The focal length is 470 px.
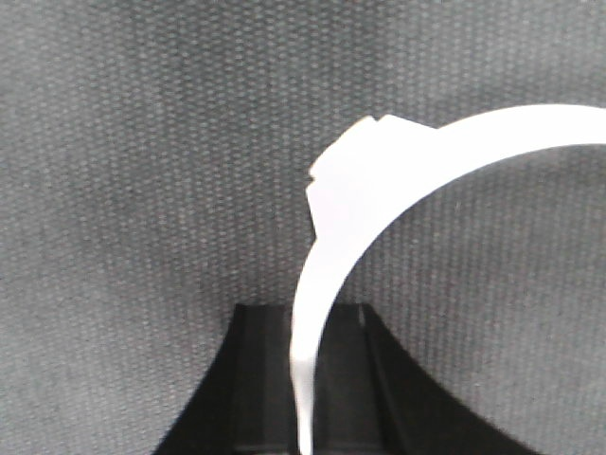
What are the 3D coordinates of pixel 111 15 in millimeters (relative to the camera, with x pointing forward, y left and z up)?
(108, 44, 45)

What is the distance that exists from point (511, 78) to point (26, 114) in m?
0.115

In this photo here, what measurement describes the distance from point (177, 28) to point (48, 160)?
0.047 m

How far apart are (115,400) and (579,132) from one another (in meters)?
0.138

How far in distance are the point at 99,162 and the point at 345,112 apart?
62 mm

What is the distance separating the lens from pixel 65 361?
135 mm

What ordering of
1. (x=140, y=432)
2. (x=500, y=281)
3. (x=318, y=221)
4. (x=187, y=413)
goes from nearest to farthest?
(x=187, y=413) → (x=318, y=221) → (x=500, y=281) → (x=140, y=432)

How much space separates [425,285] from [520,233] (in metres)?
0.026

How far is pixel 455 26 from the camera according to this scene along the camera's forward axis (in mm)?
104

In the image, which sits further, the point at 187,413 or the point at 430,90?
the point at 430,90

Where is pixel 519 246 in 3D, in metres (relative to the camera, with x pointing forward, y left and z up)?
(0.117, -0.054, -0.009)

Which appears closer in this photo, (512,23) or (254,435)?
(254,435)

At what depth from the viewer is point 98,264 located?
12.5 centimetres

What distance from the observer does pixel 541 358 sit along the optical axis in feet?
0.412

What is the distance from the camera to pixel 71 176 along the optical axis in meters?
0.119

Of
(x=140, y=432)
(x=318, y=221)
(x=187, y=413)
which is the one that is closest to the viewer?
(x=187, y=413)

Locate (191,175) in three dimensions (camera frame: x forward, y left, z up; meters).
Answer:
(0.117, 0.028, 0.009)

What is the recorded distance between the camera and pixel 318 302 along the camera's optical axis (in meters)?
0.101

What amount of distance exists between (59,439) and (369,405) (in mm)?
109

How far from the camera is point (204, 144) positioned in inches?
4.52

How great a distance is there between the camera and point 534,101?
0.107 meters

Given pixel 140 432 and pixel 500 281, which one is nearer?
pixel 500 281

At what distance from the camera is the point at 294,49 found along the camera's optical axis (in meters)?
0.107
